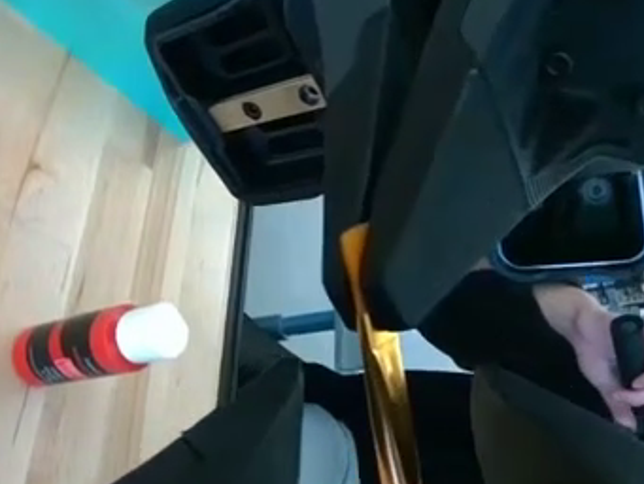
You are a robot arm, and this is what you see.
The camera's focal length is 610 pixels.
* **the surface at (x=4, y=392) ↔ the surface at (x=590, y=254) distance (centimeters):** 29.0
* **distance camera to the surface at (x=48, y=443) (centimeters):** 32.9
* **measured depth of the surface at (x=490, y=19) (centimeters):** 9.4
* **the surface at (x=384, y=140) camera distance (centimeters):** 10.0
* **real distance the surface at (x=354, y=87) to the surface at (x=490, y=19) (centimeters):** 2.4
